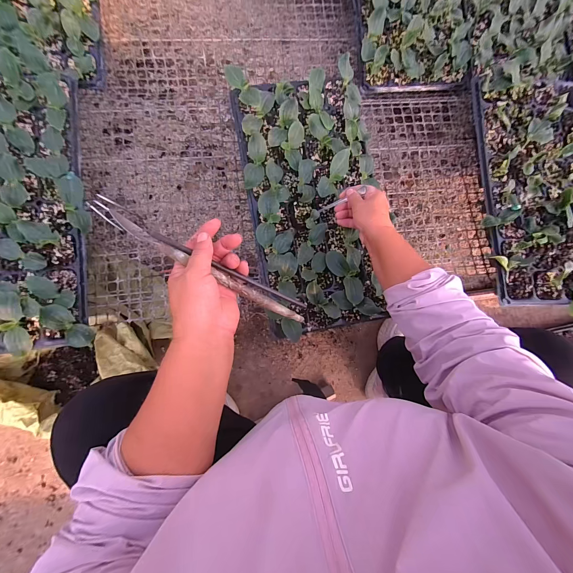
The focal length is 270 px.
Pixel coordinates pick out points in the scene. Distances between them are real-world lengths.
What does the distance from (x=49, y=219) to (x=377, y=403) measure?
23.02 inches

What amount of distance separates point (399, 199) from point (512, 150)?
298mm

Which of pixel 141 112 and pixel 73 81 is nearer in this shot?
pixel 73 81

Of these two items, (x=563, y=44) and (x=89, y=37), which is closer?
(x=89, y=37)

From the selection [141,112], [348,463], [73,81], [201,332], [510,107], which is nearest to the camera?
[348,463]

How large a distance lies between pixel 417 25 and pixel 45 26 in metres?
0.73

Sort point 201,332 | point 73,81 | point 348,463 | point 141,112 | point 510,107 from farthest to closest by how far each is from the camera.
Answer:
1. point 141,112
2. point 510,107
3. point 73,81
4. point 201,332
5. point 348,463

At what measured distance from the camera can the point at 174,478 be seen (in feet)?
0.72

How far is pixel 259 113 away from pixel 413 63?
1.228 ft

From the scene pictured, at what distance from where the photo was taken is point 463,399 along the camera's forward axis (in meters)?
0.24

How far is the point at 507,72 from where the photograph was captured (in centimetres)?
56.0

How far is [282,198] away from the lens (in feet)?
1.62

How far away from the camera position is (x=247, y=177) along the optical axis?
1.612 ft

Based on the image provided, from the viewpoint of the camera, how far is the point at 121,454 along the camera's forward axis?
226mm

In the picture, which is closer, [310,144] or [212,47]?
[310,144]

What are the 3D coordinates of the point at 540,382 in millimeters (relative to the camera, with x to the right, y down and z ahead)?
(203, 76, 218)

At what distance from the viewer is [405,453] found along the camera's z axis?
195mm

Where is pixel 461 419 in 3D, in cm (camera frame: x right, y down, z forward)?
(13.6, 10.3, 21.4)

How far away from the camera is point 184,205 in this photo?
30.37 inches

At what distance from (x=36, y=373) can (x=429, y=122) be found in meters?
1.31

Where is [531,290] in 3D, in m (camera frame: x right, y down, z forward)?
(0.477, 0.007, 0.533)

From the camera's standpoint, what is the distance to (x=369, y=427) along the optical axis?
8.83 inches

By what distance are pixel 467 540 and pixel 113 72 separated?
4.037 feet
